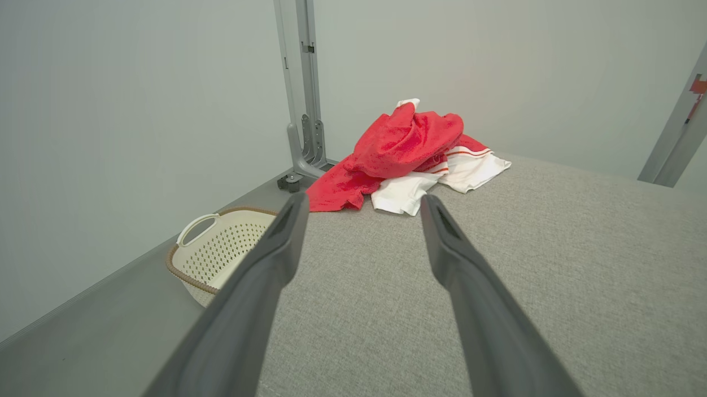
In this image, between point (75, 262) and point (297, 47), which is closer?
point (75, 262)

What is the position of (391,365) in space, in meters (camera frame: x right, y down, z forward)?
(0.028, 0.124, 0.207)

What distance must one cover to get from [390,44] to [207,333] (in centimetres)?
87.1

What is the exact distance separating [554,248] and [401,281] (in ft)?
0.53

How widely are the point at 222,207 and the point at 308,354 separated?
2.254 ft

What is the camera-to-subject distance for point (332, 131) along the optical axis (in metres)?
1.03

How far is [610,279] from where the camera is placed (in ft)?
0.79

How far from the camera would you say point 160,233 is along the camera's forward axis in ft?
2.23

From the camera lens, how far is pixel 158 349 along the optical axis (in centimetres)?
51.5

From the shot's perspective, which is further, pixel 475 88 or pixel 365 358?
pixel 475 88

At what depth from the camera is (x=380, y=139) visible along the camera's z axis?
35.8cm

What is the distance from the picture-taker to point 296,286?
0.873ft

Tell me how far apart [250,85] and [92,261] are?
0.57m

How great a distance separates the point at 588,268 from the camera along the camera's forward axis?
0.25 meters

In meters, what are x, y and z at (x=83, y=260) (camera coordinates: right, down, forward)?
(-0.566, 0.132, 0.562)

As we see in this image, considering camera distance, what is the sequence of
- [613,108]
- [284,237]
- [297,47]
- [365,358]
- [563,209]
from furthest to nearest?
[297,47] → [613,108] → [563,209] → [365,358] → [284,237]

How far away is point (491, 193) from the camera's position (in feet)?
1.19

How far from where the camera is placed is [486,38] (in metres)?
0.65

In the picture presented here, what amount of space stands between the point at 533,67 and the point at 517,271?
60.4 centimetres

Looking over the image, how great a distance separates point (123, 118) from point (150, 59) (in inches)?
5.34

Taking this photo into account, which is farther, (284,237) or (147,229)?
(147,229)

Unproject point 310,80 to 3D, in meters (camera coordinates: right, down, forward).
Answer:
(-0.154, -0.421, 0.964)

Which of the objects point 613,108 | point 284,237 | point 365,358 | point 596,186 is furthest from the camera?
point 613,108
